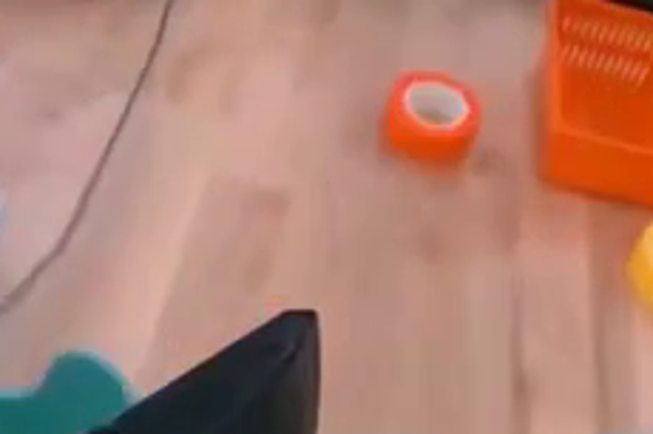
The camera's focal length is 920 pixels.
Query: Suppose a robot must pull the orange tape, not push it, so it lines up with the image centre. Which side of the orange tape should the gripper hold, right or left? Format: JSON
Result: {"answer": "left"}
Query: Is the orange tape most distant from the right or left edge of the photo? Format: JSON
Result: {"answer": "left"}
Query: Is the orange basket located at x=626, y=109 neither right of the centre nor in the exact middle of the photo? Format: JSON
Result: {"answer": "no"}
